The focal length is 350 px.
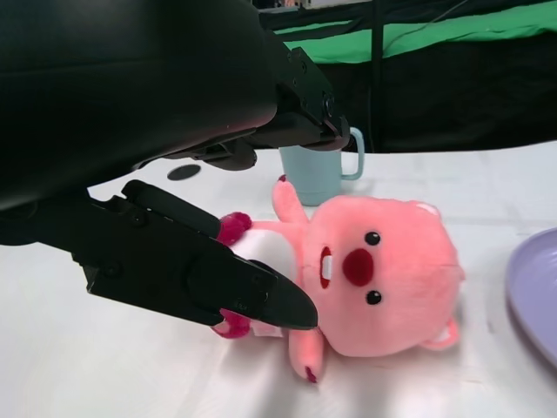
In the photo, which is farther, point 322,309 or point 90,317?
point 90,317

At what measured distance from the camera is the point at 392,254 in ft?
0.714

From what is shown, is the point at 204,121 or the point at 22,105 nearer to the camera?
the point at 22,105

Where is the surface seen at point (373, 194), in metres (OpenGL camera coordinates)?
(0.117, 0.019, -0.448)

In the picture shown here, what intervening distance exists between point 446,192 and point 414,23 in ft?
1.871

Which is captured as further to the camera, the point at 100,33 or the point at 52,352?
the point at 52,352

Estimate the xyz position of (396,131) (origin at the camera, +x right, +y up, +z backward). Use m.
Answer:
(0.270, 0.184, -0.823)

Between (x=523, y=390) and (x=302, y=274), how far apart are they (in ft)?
0.550

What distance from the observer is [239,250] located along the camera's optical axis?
9.33 inches

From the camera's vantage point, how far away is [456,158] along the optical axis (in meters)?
0.495

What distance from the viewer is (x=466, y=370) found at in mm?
245

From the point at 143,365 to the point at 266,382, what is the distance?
10.7 cm

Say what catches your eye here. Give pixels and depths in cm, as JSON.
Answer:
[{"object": "doll", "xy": [374, 278], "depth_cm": 21.4}]

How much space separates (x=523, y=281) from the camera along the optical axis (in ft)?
0.975

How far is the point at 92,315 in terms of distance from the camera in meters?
0.336

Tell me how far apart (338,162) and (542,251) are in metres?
0.235

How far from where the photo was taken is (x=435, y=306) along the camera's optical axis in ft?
0.712

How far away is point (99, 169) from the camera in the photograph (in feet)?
0.218
